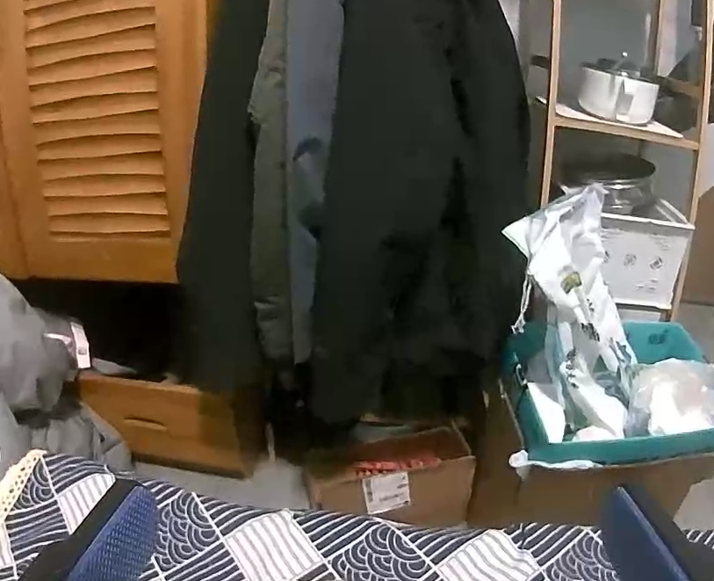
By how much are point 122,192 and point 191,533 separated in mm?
522

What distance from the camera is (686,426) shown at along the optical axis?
2.160ft

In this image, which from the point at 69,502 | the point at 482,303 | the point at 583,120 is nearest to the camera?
the point at 69,502

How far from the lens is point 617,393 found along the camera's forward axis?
2.324 feet

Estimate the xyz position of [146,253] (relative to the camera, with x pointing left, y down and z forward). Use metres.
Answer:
(0.330, -0.061, 0.799)

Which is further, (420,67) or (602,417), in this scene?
(602,417)

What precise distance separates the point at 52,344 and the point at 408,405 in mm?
648

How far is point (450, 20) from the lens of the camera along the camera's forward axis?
2.061ft

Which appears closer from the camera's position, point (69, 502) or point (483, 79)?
point (69, 502)

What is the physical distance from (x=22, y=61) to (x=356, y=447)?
0.864 m

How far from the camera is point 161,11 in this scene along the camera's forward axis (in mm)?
629

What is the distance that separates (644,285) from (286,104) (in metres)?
0.680

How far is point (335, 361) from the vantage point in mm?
694

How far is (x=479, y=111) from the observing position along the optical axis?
0.664 metres

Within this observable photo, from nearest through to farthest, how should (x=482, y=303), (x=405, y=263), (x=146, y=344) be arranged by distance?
(x=405, y=263)
(x=482, y=303)
(x=146, y=344)

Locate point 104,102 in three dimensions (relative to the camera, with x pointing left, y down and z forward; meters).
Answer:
(0.372, -0.281, 0.700)

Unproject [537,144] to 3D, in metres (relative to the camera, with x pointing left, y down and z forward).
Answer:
(-0.307, -0.255, 0.870)

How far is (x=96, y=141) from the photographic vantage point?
0.730 metres

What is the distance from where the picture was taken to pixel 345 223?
0.629m

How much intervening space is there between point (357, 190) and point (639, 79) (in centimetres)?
56.5

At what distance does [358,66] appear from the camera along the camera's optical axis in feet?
1.964

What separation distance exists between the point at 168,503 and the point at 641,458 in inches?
23.62

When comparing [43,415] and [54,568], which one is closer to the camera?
[54,568]
